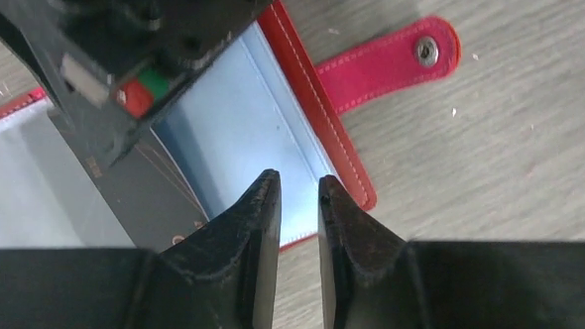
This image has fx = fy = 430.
how much to nudge the hand left or right for the wallet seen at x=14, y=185
Roughly is fine.
107 mm to the left.
Tell me how much farther the gripper must advance to line up with the wallet. Roughly is fine.
Approx. 6 mm.
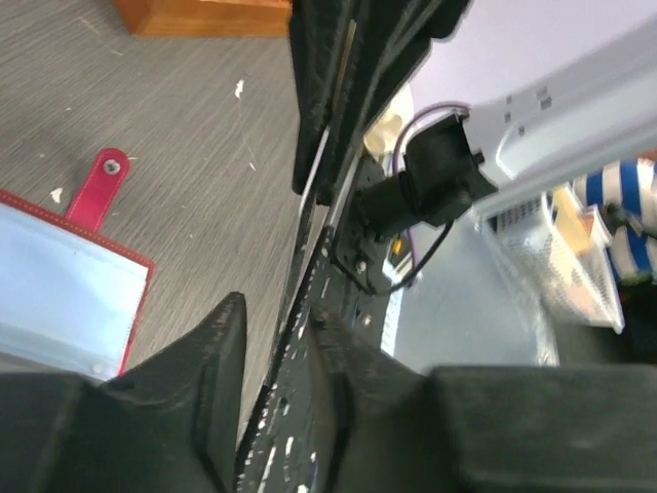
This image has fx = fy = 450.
how much to nudge the hand left or right for the red folding card holder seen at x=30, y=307
Roughly is fine.
129 mm to the left.
Tell me how much farther the gripper must advance to line up with the red folding card holder. Roughly is fine.
Approx. 42 mm.
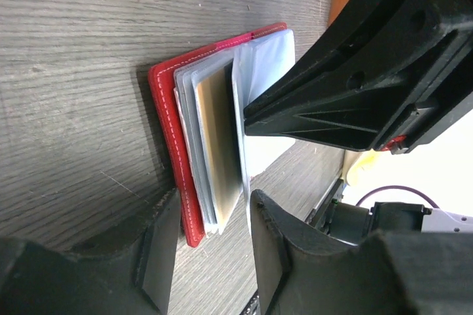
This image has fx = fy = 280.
how much to nudge the hand left or right for the red card holder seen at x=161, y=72
Roughly is fine.
22 mm to the left.
Tell me how much farther the gripper must advance to line up with the wallet seen at x=194, y=117. Roughly is fine.
Approx. 20 mm.
